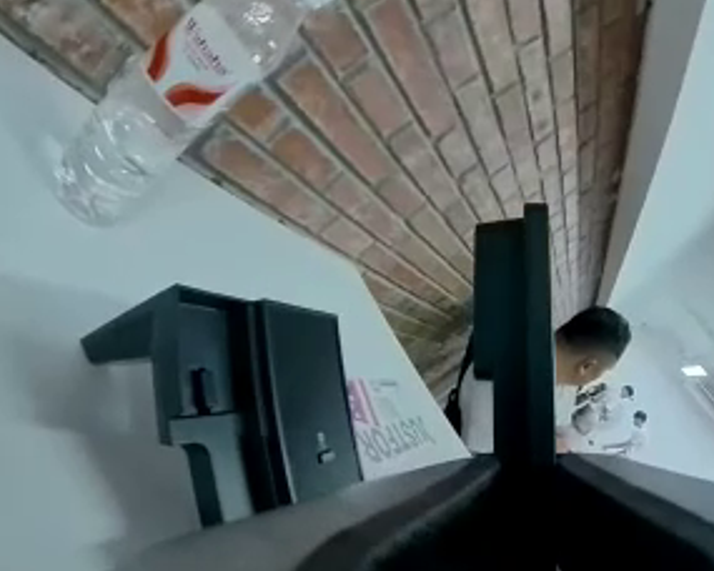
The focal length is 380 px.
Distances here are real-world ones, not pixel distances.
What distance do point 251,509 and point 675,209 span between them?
1559mm

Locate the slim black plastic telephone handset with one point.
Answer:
(512, 364)

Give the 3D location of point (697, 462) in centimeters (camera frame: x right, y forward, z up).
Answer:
(425.0, 339.0, -254.5)

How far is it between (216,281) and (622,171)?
1.036 m

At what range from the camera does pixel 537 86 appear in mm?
543

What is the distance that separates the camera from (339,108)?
1.546 ft

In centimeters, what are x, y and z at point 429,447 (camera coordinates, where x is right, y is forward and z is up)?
(6.8, 39.0, -17.4)

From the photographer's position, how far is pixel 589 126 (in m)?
0.683

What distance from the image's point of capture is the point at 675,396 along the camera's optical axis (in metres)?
3.700

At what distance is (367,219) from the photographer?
663 millimetres

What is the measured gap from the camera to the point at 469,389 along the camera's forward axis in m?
0.955

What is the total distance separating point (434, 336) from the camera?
4.275ft

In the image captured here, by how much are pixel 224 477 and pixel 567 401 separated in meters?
1.173

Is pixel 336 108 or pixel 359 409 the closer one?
pixel 359 409

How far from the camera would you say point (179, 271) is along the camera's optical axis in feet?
1.126

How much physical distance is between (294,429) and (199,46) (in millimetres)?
221

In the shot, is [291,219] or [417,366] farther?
[417,366]

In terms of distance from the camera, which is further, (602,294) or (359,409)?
(602,294)
